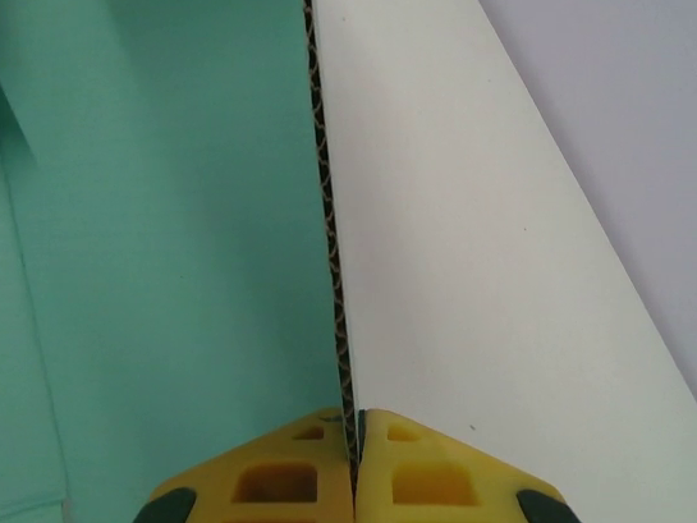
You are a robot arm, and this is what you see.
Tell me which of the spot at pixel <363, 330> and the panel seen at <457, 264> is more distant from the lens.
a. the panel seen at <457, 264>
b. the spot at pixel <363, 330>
a. the panel seen at <457, 264>
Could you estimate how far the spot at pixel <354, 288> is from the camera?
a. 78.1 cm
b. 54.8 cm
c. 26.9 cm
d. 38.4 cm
c. 26.9 cm
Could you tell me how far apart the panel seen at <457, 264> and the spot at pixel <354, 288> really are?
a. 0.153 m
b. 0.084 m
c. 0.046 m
b. 0.084 m
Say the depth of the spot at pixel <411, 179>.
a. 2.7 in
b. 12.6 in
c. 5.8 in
b. 12.6 in
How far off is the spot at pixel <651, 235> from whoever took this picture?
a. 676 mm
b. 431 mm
b. 431 mm
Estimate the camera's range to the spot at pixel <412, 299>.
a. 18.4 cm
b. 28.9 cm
b. 28.9 cm
